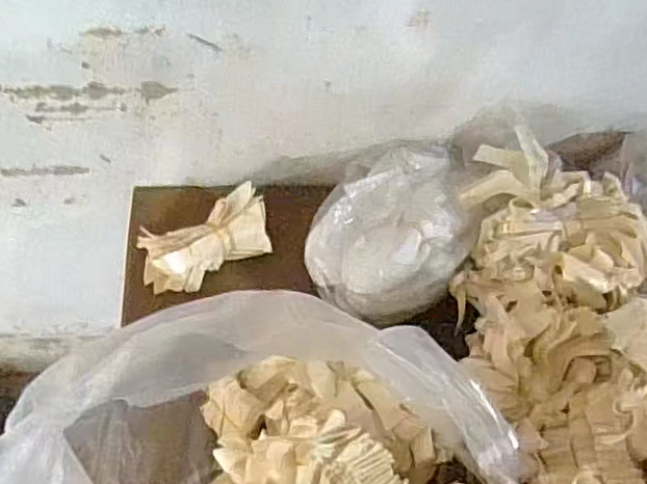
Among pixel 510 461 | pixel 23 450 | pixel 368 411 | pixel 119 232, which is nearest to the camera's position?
pixel 23 450

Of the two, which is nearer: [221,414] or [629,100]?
[221,414]

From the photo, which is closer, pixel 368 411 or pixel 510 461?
pixel 510 461

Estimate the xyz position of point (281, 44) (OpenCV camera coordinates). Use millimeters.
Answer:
(-47, -221, 707)

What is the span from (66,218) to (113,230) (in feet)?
0.229

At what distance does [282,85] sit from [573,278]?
406 millimetres

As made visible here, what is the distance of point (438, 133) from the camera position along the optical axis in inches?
33.09

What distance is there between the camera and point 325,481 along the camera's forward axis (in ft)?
1.873

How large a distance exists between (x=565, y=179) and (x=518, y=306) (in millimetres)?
175

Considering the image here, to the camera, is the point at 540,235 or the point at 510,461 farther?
the point at 540,235

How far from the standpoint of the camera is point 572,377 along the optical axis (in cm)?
69.4

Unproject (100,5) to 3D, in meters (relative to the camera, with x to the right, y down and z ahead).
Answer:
(-0.225, -0.239, 0.641)

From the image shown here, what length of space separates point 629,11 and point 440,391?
0.486m

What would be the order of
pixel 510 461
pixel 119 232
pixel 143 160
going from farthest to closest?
1. pixel 119 232
2. pixel 143 160
3. pixel 510 461

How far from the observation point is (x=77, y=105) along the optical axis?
0.759m

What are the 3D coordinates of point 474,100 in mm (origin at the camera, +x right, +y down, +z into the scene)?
(191, -179, 802)

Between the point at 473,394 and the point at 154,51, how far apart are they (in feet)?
1.611

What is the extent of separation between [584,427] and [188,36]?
1.925 feet

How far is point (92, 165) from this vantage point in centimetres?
85.0

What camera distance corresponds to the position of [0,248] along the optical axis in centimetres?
99.4

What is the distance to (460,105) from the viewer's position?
2.656 feet

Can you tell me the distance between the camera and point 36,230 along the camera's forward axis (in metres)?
0.961

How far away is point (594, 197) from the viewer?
746 mm
